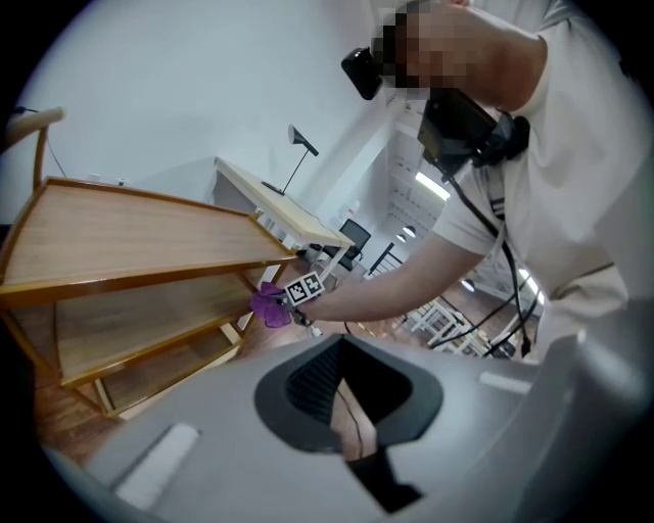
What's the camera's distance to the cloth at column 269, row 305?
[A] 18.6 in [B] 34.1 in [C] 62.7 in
A
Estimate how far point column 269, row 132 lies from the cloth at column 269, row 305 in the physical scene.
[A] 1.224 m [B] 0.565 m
A
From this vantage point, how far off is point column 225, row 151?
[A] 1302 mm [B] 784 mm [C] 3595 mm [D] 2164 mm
B
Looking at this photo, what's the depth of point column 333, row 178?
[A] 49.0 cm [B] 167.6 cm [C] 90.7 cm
B
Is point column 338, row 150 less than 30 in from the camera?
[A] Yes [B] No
B
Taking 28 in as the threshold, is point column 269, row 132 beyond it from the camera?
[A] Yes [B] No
A
